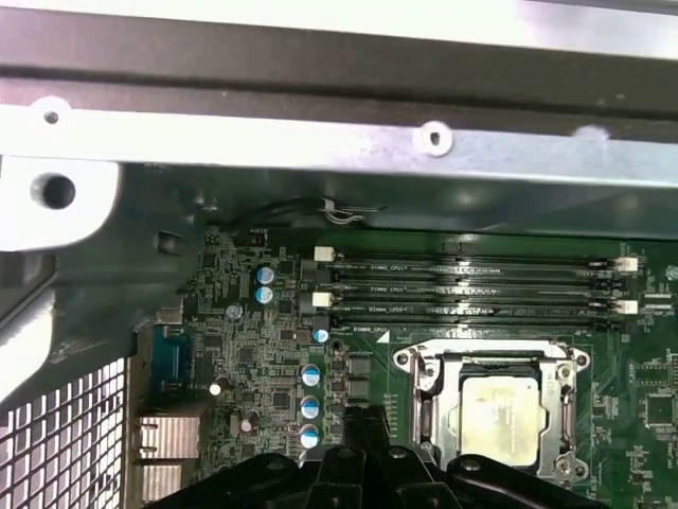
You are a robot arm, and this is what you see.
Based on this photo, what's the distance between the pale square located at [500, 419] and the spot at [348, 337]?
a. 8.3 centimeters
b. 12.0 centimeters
a. 8.3 centimeters
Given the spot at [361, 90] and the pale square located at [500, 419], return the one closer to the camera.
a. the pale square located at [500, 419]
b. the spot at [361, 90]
b. the spot at [361, 90]
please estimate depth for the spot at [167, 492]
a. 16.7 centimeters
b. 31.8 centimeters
a. 16.7 centimeters
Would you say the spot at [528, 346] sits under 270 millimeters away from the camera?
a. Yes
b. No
a. Yes
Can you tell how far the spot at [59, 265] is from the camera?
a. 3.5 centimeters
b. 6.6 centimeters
b. 6.6 centimeters
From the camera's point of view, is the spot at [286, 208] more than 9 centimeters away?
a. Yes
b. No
a. Yes
